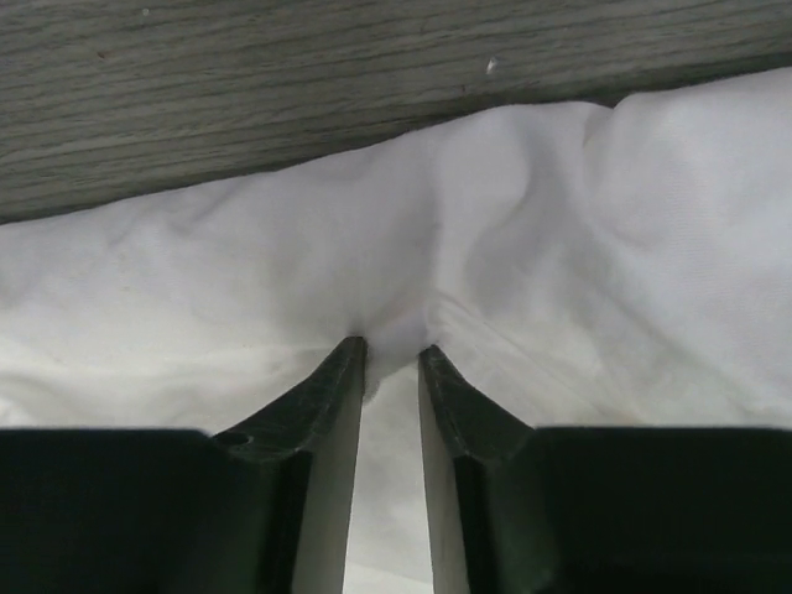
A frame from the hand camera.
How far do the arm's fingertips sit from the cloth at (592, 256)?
approx. 66 mm
